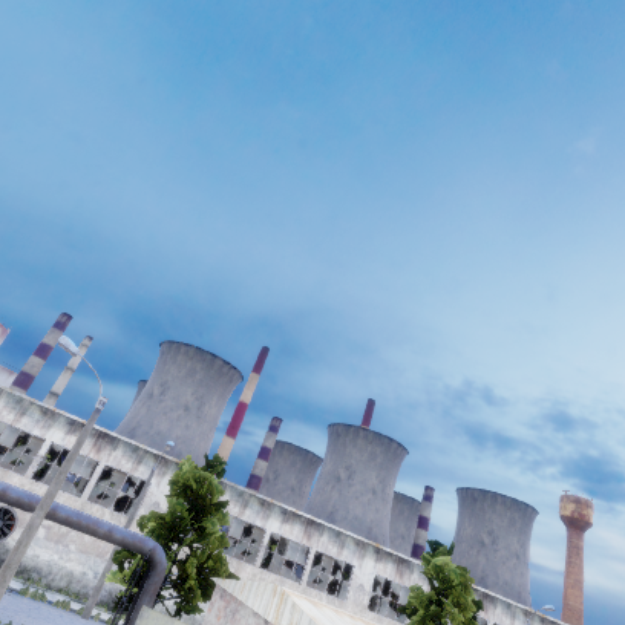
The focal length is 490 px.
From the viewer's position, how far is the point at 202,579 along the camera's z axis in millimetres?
21845

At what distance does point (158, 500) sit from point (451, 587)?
71.9 ft

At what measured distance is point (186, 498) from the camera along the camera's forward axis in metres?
23.8

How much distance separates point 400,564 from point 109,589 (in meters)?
23.2

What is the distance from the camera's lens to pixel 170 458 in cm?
3902

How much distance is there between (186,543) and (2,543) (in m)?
20.2

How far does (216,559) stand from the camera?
72.7ft

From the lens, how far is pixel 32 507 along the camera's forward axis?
740 inches

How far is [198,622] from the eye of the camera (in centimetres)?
3733

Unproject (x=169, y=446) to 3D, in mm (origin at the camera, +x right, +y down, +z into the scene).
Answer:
(-9411, 8578, 33249)

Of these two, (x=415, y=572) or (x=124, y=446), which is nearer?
(x=124, y=446)

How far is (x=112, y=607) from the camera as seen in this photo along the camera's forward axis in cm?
3549

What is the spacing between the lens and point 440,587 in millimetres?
28746

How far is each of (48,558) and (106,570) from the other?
5.82m

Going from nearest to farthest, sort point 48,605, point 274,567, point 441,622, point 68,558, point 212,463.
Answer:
point 212,463
point 441,622
point 48,605
point 68,558
point 274,567

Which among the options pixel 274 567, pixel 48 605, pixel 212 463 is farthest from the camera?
pixel 274 567

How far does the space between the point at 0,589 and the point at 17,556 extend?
2.76 ft

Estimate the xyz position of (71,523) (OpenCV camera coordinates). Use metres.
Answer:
(-8.99, 7.70, 19.18)

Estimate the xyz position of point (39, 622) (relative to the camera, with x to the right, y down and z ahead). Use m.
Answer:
(-13.84, 15.46, 26.64)

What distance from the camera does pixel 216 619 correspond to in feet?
57.1

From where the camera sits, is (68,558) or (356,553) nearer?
(68,558)

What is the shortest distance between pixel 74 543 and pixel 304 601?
94.9 ft

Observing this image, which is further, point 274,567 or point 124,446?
point 274,567
